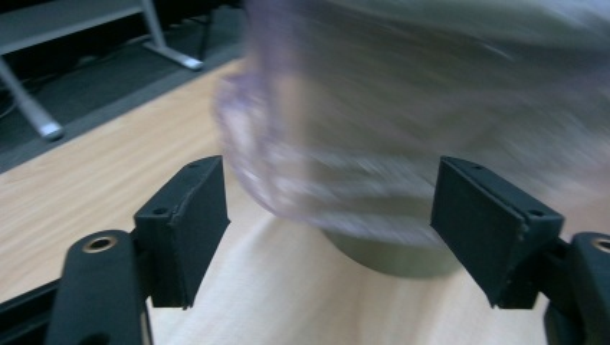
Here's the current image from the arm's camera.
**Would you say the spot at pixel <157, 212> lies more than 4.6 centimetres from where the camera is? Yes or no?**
yes

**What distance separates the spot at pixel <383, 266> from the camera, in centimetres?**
23.6

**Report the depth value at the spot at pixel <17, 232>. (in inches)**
10.4

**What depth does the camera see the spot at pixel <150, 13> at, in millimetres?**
1742

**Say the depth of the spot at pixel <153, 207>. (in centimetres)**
7.2

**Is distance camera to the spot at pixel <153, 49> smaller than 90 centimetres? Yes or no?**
no

